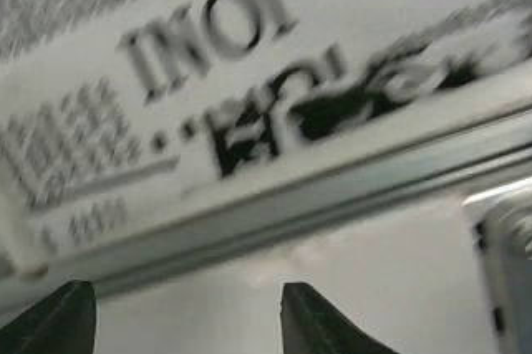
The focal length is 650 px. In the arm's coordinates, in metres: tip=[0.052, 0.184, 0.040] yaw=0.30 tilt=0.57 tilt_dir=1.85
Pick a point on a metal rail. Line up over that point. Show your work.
Metal rail: at (224, 219)
Spot straight below the gripper: (190, 234)
Offset right in the picture: about 0.010 m
Offset up in the picture: about 0.004 m
Picture right, in the arm's axes = (cos(yaw), sin(yaw)) = (cos(0.30), sin(0.30)) = (0.955, 0.296)
Picture up, in the arm's axes = (-sin(yaw), cos(yaw)) = (-0.296, 0.955)
Move = offset right * picture right + offset up * picture up = 0.010 * (0.955, 0.296) + 0.004 * (-0.296, 0.955) = (0.008, 0.007) m
Target = tip + move = (0.052, 0.184) + (0.008, 0.007) = (0.060, 0.191) m
Distance to move = sqrt(0.008^2 + 0.007^2) = 0.011 m
Lined up before moving (within 0.02 m)? 0.011 < 0.02, so yes
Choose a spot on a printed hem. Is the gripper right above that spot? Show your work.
Printed hem: at (224, 7)
Spot straight below the gripper: (190, 234)
Offset right in the picture: about 0.010 m
Offset up in the picture: about 0.064 m
Picture right, in the arm's axes = (cos(yaw), sin(yaw)) = (cos(0.30), sin(0.30)) = (0.955, 0.296)
Picture up, in the arm's axes = (-sin(yaw), cos(yaw)) = (-0.296, 0.955)
Move = offset right * picture right + offset up * picture up = 0.010 * (0.955, 0.296) + 0.064 * (-0.296, 0.955) = (-0.009, 0.064) m
Target = tip + move = (0.052, 0.184) + (-0.009, 0.064) = (0.043, 0.248) m
Distance to move = sqrt((-0.009)^2 + 0.064^2) = 0.065 m
Lined up (within 0.02 m)? 0.065 >= 0.02, so no
